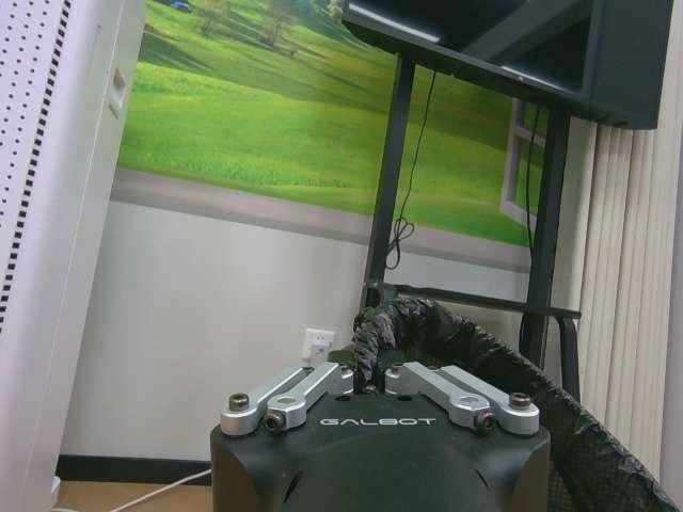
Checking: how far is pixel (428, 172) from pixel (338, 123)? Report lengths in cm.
Roughly 30.4 cm
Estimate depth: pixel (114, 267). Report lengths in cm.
Roughly 104.2 cm
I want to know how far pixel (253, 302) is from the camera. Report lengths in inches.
Roughly 44.2 in
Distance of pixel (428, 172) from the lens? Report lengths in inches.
Roughly 49.7 in
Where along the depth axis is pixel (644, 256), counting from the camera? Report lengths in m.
Roughly 1.277 m
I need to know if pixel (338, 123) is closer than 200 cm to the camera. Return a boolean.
True
